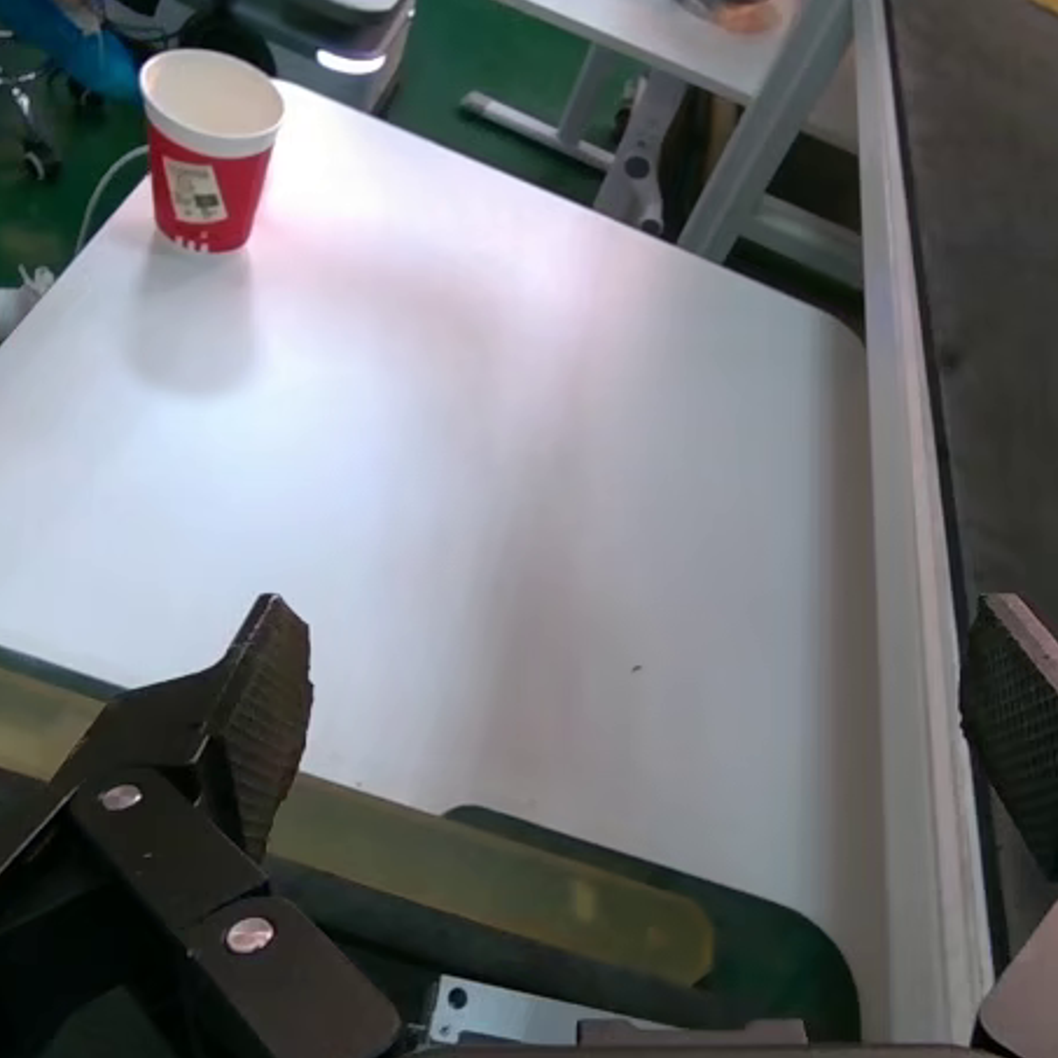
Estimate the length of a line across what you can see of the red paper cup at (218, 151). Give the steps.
Real size ≈ 7.7 cm
Endpoints: (148, 151), (272, 151)
Size in pixels = 272 − 148 = 124 px
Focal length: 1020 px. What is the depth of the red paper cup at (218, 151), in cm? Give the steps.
Distance from the camera = focal length × real size / size in pixels = 1020 × 7.7 / 124 = 63.3 cm
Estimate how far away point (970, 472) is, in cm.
44.6
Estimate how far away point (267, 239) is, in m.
0.732
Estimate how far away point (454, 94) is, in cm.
238.5
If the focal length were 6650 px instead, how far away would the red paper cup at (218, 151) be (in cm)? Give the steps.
Distance from the camera = focal length × real size / size in pixels = 6650 × 7.7 / 124 = 412.9 cm
